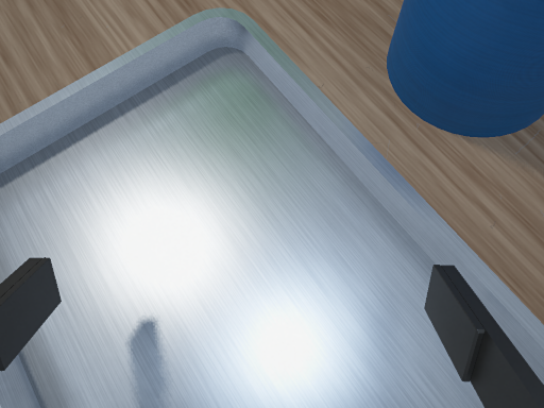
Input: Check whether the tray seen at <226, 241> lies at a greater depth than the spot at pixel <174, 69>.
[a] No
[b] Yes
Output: a
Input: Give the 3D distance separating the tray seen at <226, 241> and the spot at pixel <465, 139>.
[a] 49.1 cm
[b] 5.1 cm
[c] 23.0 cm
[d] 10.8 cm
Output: d
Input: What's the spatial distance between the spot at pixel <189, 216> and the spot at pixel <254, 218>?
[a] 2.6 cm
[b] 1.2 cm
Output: a
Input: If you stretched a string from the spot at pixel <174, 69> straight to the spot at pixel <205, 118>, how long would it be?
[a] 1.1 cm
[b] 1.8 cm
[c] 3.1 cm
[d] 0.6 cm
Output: c
